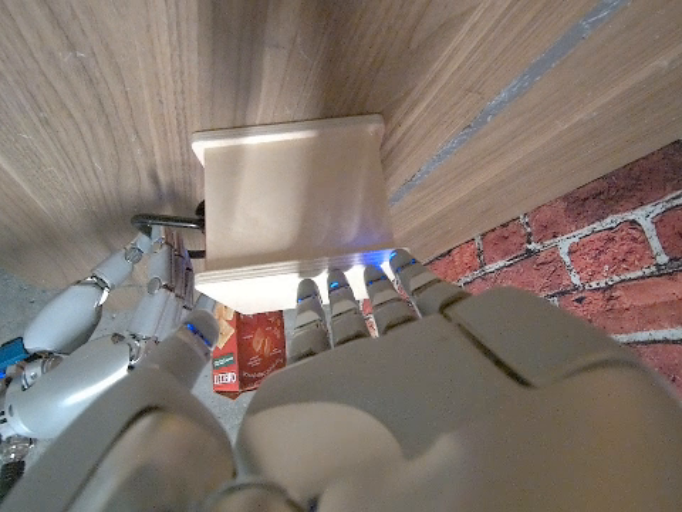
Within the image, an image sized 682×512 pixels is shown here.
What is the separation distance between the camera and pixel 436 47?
0.208 metres

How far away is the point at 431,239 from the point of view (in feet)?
1.953

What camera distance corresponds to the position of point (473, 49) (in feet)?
0.703

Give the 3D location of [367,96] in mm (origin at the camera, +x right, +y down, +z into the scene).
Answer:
(19, -108, 237)

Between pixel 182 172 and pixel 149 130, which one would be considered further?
pixel 182 172

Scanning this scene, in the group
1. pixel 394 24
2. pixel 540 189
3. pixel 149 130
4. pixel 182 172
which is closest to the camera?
pixel 394 24

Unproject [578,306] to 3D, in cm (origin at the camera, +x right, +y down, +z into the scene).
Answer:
(34.0, 6.7, 46.6)

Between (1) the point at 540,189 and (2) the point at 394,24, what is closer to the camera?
(2) the point at 394,24

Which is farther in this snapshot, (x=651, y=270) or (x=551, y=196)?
(x=551, y=196)

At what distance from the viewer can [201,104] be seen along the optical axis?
21.9 cm

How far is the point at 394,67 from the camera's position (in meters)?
0.217

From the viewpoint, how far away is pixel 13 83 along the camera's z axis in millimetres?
183

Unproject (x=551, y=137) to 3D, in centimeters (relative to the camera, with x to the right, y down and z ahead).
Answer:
(20.8, -10.8, 32.6)

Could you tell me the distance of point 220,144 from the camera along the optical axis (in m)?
0.238

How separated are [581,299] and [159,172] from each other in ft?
1.813

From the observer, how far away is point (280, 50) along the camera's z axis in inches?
7.56

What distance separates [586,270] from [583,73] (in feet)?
0.981

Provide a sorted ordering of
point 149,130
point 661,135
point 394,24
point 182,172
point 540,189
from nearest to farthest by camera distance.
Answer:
point 394,24
point 149,130
point 182,172
point 661,135
point 540,189

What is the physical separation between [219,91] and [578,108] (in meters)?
0.301

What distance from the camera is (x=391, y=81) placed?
0.228 metres

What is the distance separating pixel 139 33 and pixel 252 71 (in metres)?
0.062

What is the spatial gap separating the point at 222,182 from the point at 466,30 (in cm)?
18.3

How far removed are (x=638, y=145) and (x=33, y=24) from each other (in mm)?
532
